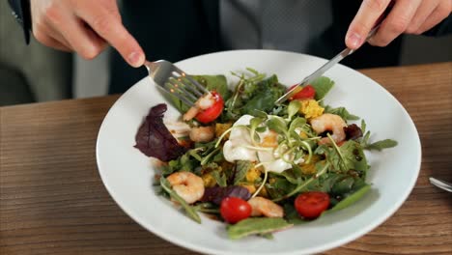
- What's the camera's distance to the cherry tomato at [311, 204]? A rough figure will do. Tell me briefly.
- Depth: 67cm.
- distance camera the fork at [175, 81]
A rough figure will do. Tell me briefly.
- It's roughly 79cm from the lens.
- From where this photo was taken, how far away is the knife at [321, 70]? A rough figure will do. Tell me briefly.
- Somewhere near 80cm.
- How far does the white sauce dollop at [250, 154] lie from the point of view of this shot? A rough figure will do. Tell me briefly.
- It's about 73cm away.
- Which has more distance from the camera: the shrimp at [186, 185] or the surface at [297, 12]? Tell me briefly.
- The surface at [297, 12] is farther.
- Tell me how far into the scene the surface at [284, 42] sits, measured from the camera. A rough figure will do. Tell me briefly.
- Maybe 99cm.
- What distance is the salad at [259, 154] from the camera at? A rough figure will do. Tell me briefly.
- The depth is 73cm.
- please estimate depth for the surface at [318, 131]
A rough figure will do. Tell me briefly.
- 77cm.
